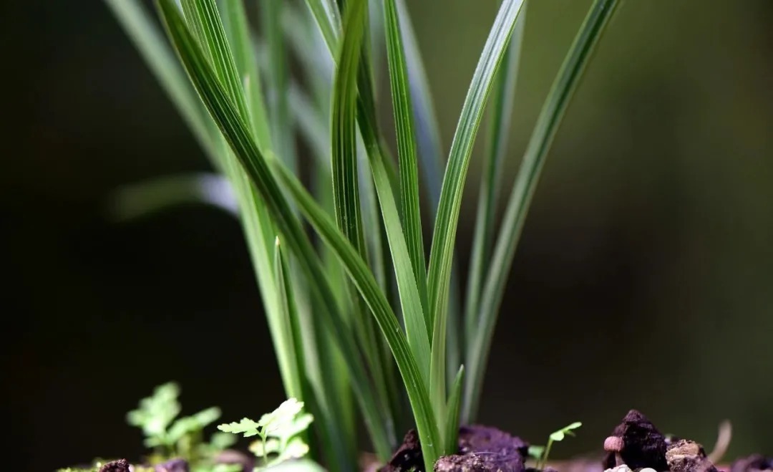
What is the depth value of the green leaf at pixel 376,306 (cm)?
27.7 centimetres.

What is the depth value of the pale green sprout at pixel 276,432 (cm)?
30.6 centimetres.

